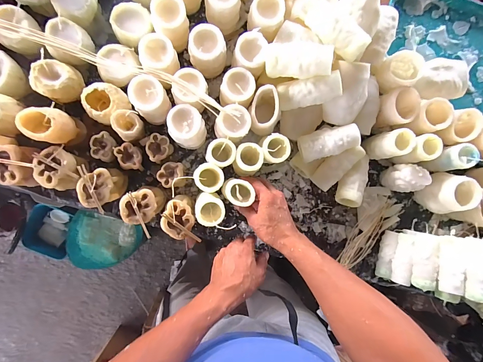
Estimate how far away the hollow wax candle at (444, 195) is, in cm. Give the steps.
Endpoints: (413, 194), (482, 194)
Physical size ≈ 14.8 cm
Size in the image = 482 - 413 = 69 px
Focal length ≈ 270 px
Distance from the camera = focal length · physical size / size in the image = 270 · 14.8 / 69 = 57.9 cm
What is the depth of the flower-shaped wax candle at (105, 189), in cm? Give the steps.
Endpoints: (76, 186), (127, 186)
Physical size ≈ 9.9 cm
Size in the image = 127 - 76 = 51 px
Distance from the camera = focal length · physical size / size in the image = 270 · 9.9 / 51 = 52.4 cm
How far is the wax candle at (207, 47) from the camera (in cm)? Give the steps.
Endpoints: (207, 23), (207, 78)
Physical size ≈ 10.5 cm
Size in the image = 78 - 23 = 55 px
Distance from the camera = focal length · physical size / size in the image = 270 · 10.5 / 55 = 51.5 cm
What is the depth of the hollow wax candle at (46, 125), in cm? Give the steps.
Endpoints: (14, 119), (78, 130)
Physical size ≈ 11.5 cm
Size in the image = √((78 - 14)² + (130 - 119)²) = 65 px
Distance from the camera = focal length · physical size / size in the image = 270 · 11.5 / 65 = 47.8 cm
